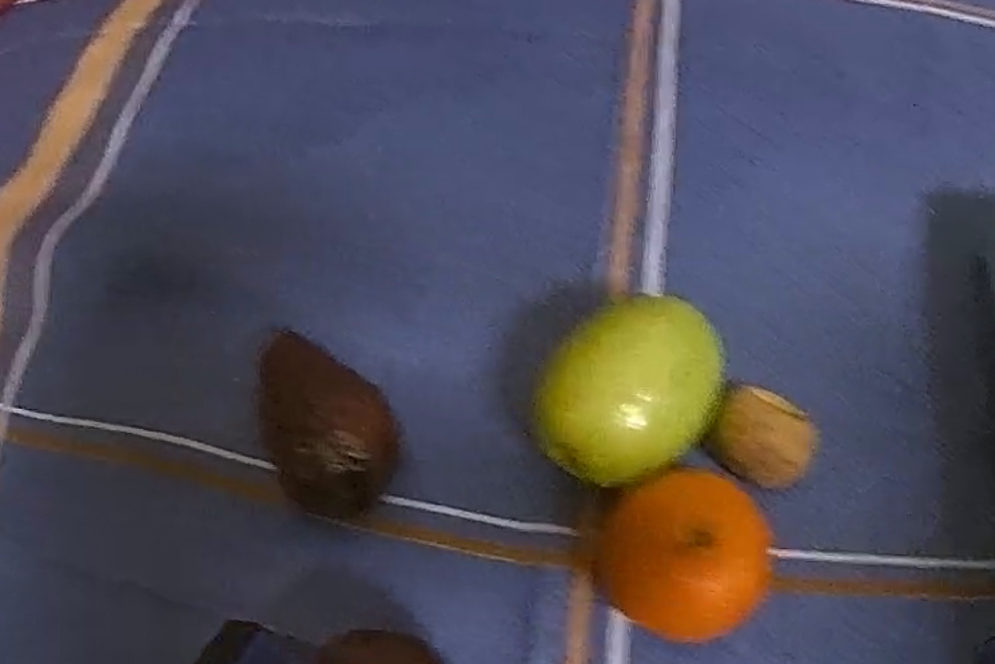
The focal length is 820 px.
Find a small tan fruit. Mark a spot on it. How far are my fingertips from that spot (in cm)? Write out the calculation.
Where the fingertips would meet: pixel (617, 600), depth ≈ 13.1 cm
Small tan fruit: pixel (759, 438), depth ≈ 19.6 cm
Forward = object depth - fingertip depth = 19.6 - 13.1 = 6.5 cm
Right of the fingertips ≈ 3.4 cm
Down from the fingertips ≈ -2.2 cm
Straight-line distance = √(forward² + right² + down²) = √(6.5² + 3.4² + (-2.2)²) = 7.7 cm
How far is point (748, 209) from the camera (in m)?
0.242
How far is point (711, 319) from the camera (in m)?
0.226
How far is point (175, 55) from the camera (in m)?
0.273
